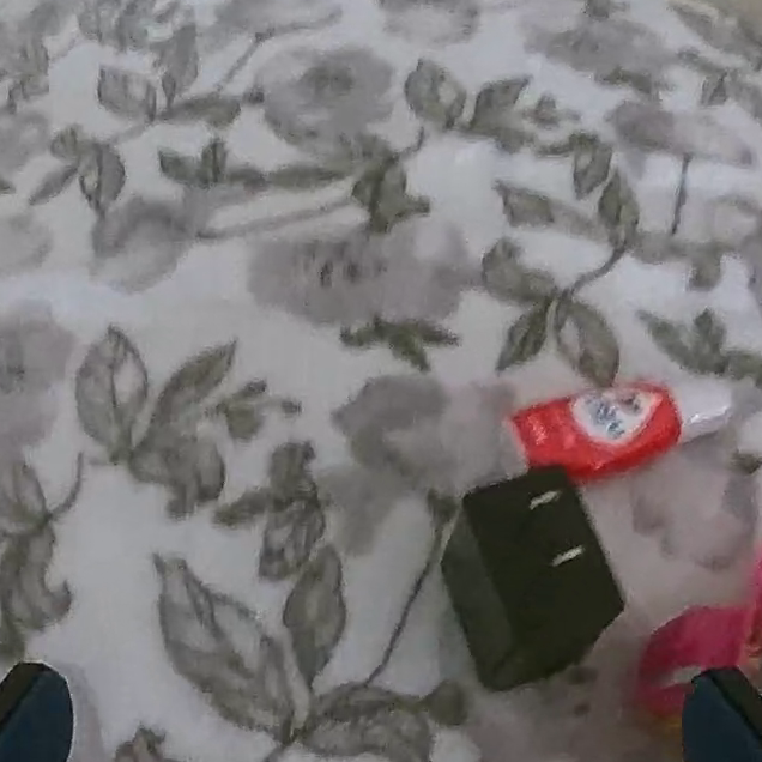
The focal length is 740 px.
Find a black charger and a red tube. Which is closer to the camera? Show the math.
Black charger: at (528, 587), depth ≈ 15.6 cm
Red tube: at (570, 428), depth ≈ 20.5 cm
Depths: 15.6 < 20.5
Answer: black charger
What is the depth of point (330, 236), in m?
0.254
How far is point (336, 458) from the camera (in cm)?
22.5
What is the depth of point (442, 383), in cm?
23.5
